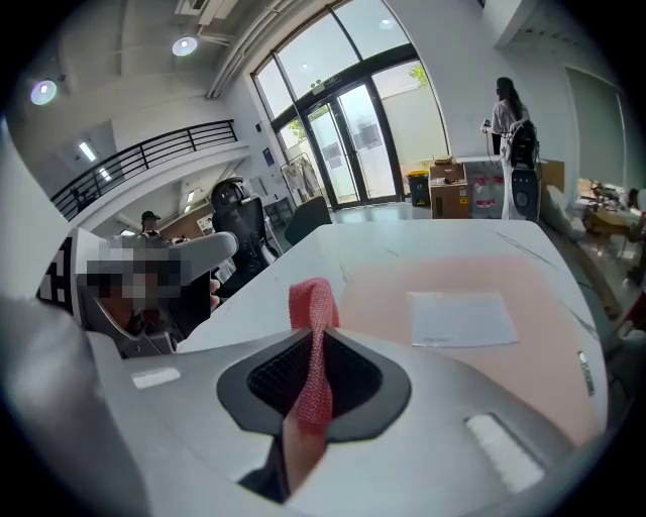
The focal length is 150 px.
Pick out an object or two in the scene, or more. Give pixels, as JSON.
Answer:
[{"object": "red cloth", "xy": [317, 334]}, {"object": "white label", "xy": [463, 317]}]

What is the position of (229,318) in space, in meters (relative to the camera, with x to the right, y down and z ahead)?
(-0.205, 0.147, 0.306)

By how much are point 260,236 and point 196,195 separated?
19.514 ft

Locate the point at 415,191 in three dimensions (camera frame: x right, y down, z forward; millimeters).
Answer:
(1544, -1018, 2135)

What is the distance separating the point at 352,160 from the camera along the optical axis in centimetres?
274.3

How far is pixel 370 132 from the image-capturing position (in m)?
2.254

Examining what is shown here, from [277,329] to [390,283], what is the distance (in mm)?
207

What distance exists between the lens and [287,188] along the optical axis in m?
3.726

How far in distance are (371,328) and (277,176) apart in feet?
14.010

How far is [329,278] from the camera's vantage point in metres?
0.316

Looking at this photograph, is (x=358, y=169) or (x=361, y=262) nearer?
(x=361, y=262)

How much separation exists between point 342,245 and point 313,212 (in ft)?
2.374

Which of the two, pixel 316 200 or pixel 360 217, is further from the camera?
pixel 360 217

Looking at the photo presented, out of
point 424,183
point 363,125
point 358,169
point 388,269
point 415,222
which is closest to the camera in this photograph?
point 388,269

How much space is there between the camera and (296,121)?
2.801m

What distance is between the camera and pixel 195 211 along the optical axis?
4838mm

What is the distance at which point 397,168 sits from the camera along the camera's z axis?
234.7 centimetres

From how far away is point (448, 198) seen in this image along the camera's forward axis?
1435 millimetres
